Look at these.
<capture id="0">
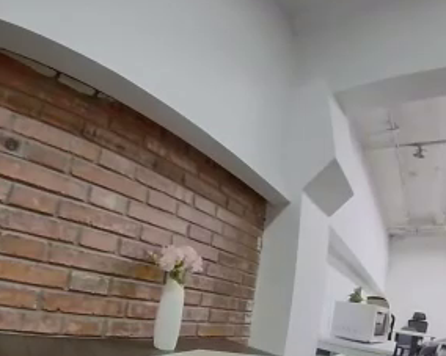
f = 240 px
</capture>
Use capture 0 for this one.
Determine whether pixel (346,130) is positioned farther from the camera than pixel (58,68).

yes

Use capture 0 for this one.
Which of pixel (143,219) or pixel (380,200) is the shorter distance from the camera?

pixel (143,219)

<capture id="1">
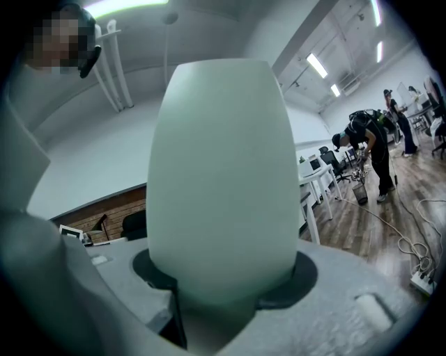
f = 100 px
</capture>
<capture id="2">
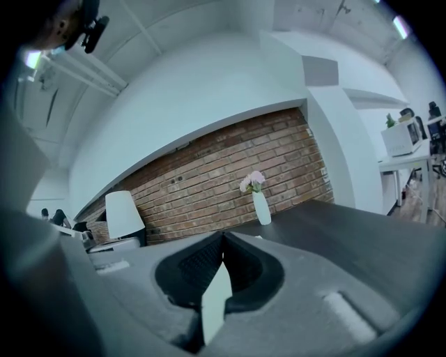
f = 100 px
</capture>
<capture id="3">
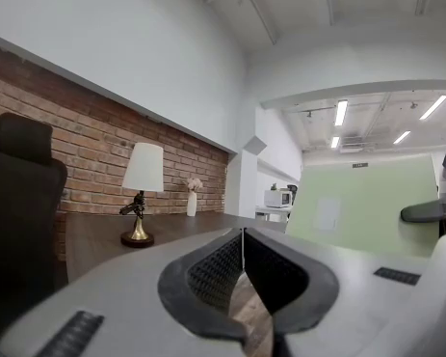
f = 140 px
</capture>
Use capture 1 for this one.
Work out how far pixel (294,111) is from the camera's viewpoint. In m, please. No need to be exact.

2.7 metres

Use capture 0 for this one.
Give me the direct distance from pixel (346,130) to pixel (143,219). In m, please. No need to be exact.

1.3 metres

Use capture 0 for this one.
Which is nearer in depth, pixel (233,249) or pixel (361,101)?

pixel (233,249)

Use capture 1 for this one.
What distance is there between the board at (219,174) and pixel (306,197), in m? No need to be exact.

0.9 metres

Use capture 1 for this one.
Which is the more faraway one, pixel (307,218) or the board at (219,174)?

pixel (307,218)

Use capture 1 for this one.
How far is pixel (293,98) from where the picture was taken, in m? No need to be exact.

2.7 metres

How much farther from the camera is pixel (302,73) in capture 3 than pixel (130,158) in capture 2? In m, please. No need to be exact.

0.6 metres

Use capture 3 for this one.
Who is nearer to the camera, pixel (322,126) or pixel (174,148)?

pixel (174,148)

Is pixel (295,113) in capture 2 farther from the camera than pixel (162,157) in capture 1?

yes

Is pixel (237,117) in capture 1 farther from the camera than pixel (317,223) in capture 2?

no

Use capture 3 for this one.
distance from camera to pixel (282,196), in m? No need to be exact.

2.1 metres

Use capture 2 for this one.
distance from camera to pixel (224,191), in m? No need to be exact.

0.7 metres

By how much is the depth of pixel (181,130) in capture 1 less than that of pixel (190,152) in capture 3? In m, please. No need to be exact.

1.3 metres

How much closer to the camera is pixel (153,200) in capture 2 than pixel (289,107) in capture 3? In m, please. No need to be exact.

2.2 metres

